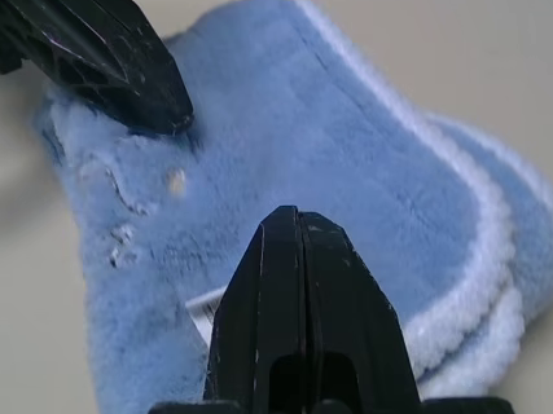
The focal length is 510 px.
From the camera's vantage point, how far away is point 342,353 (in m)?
0.081

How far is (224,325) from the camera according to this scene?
0.293 feet

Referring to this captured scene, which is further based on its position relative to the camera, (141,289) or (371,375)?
(141,289)

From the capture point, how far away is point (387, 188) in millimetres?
175

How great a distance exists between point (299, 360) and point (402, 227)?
9.0 centimetres

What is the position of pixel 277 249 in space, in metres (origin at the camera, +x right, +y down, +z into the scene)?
(0.000, 0.009, 0.105)

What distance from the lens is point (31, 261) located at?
0.175m

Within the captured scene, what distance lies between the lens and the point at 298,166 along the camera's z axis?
0.184 metres

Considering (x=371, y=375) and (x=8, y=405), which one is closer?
(x=371, y=375)

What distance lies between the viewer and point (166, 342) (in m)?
0.138

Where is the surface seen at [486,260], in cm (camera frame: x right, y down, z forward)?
(6.0, 1.5, 15.2)

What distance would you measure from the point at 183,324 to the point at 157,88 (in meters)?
0.077

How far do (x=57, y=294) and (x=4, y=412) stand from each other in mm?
39

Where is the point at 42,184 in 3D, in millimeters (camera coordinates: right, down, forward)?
(-94, -9, 200)

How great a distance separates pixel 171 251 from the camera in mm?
161

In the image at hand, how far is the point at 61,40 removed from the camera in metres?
0.156

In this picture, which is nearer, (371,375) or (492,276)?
(371,375)

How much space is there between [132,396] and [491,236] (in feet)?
0.366

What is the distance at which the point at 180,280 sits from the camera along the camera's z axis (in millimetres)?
153

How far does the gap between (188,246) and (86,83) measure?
6.5 cm

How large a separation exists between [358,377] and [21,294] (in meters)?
0.132
